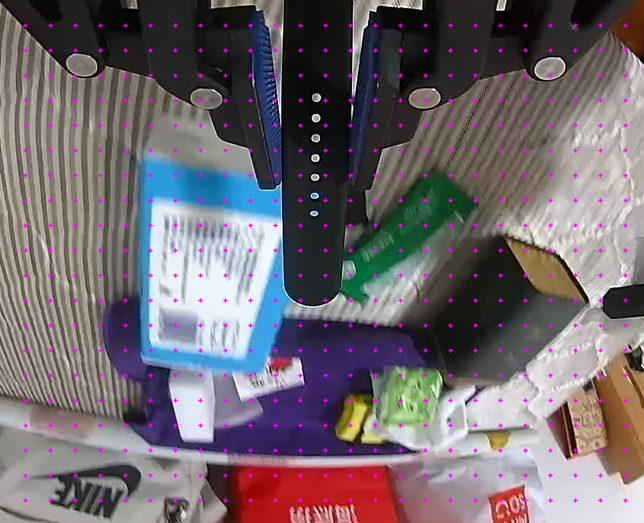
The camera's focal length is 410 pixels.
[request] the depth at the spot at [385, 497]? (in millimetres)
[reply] Roughly 530 mm
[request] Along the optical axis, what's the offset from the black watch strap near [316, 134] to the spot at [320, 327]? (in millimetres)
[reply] Roughly 220 mm
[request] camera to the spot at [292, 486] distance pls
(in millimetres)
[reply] Roughly 500 mm
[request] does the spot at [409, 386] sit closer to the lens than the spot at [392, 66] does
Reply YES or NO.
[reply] NO
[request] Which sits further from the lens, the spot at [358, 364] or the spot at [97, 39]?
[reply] The spot at [358, 364]
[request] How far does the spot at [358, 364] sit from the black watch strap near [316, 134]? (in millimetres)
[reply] Roughly 246 mm
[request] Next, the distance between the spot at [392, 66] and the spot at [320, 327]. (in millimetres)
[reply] Roughly 278 mm
